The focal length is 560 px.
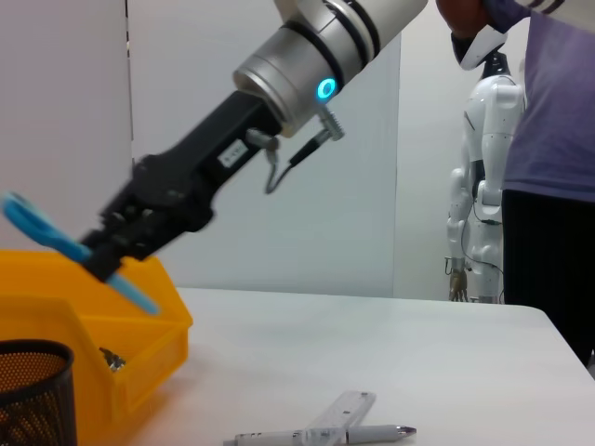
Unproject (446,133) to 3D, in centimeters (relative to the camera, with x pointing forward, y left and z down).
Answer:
(252.1, -68.4, -40.1)

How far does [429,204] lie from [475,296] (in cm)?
61.3

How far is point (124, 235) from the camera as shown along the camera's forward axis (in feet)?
1.259

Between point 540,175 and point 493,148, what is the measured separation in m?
0.835

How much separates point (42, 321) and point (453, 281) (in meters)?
2.190

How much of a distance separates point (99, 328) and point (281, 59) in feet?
1.021

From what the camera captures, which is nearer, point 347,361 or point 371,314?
point 347,361

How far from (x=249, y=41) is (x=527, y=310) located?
1.750ft

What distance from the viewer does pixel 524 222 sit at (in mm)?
1097

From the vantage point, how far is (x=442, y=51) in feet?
8.119

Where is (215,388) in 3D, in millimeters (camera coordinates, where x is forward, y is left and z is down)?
(526, 71, 153)

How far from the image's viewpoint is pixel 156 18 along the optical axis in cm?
82.9

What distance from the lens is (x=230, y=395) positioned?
1.681 ft

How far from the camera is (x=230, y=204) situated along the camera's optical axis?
0.852m

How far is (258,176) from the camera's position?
0.840m

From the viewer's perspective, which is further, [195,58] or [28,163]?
[195,58]

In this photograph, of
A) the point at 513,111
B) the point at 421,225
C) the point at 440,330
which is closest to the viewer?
the point at 440,330

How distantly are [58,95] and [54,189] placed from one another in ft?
0.375

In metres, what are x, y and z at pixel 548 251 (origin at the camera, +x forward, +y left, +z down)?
(1.059, -0.475, 0.052)

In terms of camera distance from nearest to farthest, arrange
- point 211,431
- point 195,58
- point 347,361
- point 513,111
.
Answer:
point 211,431 < point 347,361 < point 195,58 < point 513,111

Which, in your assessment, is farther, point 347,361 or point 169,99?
point 169,99

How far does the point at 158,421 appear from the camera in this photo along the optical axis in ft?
1.530

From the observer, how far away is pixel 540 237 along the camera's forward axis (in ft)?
3.508
